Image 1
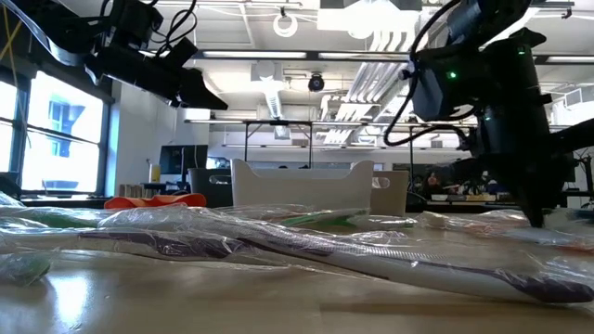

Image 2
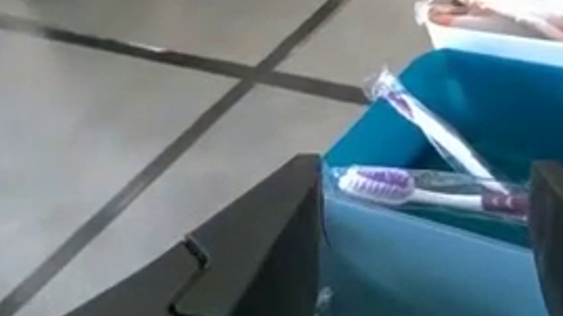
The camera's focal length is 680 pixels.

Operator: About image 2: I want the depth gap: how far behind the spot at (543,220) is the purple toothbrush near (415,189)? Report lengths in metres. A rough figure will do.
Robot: 0.20 m
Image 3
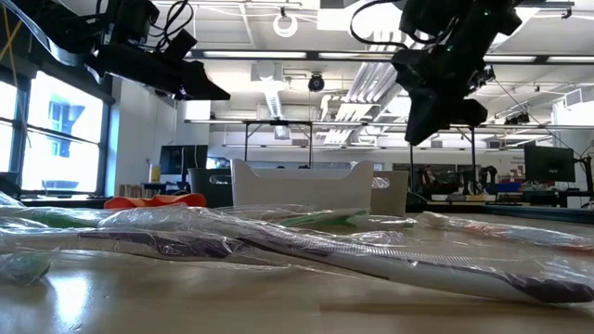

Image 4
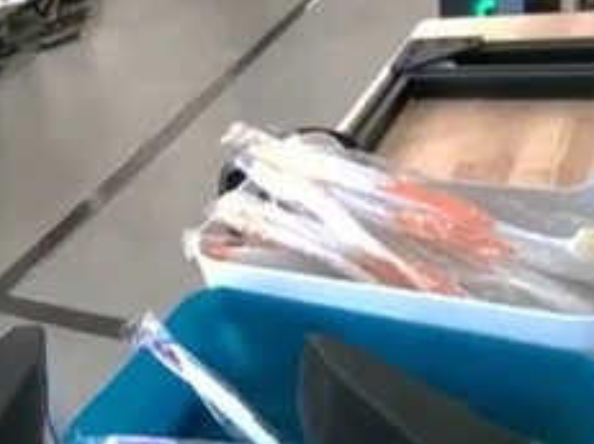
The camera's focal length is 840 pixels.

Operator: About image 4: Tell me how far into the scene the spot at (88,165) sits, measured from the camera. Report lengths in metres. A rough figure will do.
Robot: 2.80 m
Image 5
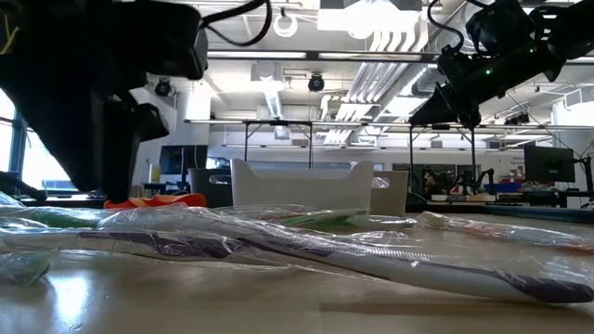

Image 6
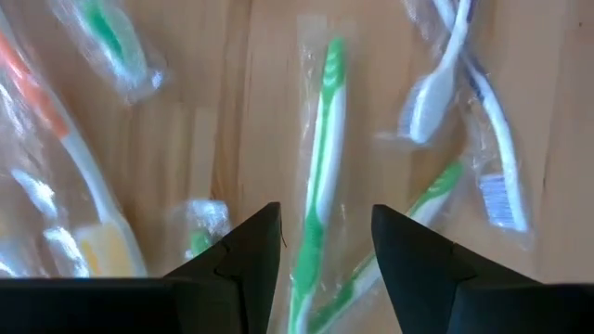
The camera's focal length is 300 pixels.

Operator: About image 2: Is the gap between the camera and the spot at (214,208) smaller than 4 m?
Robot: yes
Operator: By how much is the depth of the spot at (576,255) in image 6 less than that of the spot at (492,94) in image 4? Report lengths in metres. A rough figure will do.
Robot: 0.53 m
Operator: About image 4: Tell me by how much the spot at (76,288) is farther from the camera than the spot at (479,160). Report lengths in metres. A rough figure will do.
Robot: 1.52 m
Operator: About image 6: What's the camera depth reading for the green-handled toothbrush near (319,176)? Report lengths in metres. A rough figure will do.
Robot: 0.13 m
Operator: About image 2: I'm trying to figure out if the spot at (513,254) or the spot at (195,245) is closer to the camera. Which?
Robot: the spot at (195,245)
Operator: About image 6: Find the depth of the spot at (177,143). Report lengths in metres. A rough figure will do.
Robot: 0.12 m
